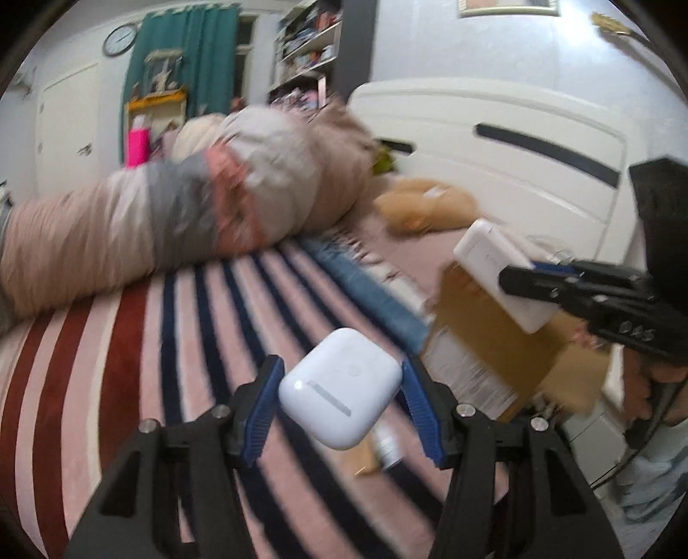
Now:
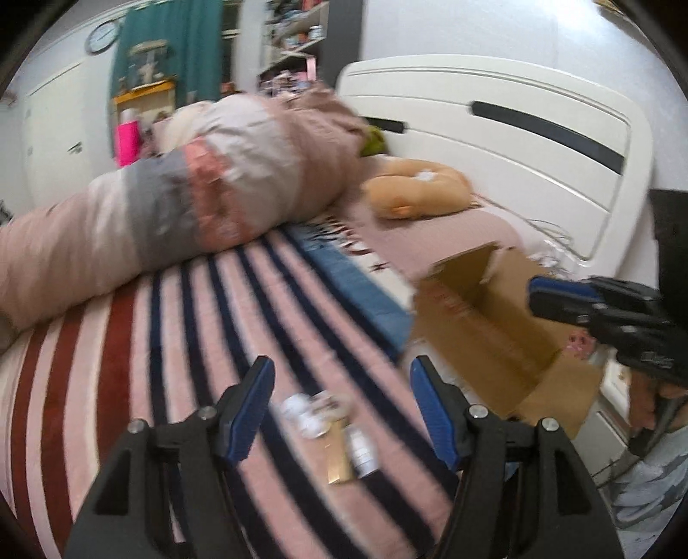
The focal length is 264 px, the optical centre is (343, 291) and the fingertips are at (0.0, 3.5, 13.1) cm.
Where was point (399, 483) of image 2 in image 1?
[423, 474]
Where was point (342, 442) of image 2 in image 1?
[366, 433]
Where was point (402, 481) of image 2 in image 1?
[425, 473]
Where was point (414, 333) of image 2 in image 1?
[430, 336]
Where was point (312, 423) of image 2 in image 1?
[331, 418]
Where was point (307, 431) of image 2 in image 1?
[326, 426]
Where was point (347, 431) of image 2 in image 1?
[371, 422]
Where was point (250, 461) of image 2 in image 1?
[269, 454]
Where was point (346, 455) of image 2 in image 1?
[370, 446]
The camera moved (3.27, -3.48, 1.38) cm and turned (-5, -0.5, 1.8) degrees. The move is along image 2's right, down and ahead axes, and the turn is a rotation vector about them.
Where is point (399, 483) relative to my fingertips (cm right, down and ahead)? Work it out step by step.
Same point in image 1: (423, 474)
Lens distortion: too large to triangulate
Depth ~ 22.8 cm
Right of the camera ~ 6.2 cm
Down from the camera ~ 21.0 cm
From the fingertips = (right, down, depth) - fingertips = (6.2, 21.0, 22.8) - (0.0, 3.5, 13.1) = (6.2, 17.5, 9.7) cm
Is that point where the fingertips would close? no
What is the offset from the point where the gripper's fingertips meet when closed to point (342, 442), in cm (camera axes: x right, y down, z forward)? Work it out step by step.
Same point in image 1: (366, 433)
Lens distortion: too large to triangulate
Depth ~ 25.9 cm
Right of the camera ~ -0.1 cm
Down from the camera ~ 16.8 cm
From the fingertips = (right, down, depth) - fingertips = (-0.1, 16.8, 25.9) - (0.0, 3.5, 13.1) = (-0.1, 13.3, 12.8) cm
Is that point where the fingertips would close? no
